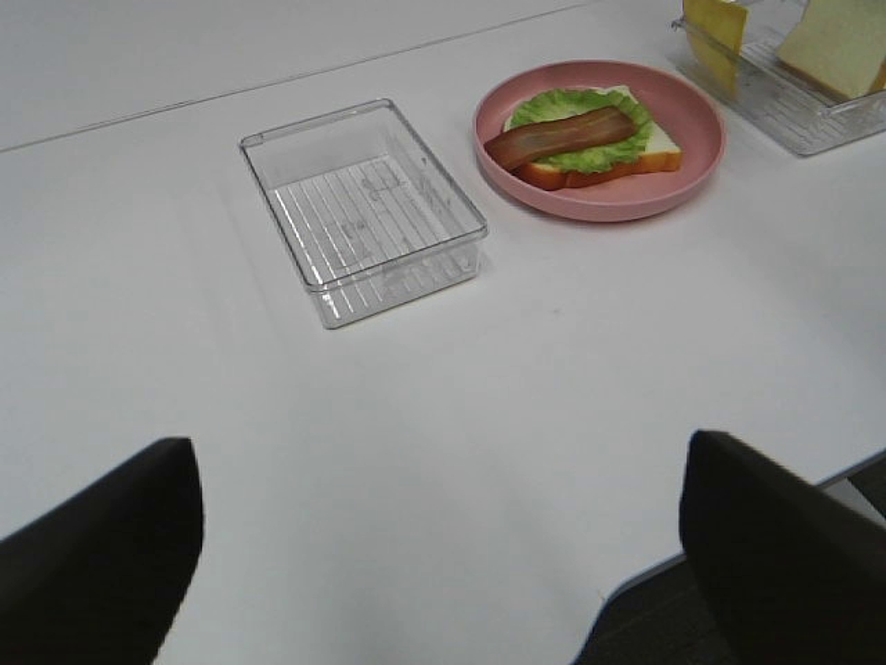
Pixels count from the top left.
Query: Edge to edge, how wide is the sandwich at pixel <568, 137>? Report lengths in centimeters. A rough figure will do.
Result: ~15 centimeters.
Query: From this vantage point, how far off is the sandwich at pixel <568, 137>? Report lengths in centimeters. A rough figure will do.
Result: ~56 centimeters.
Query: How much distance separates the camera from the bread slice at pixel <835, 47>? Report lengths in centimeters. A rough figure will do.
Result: ~63 centimeters.
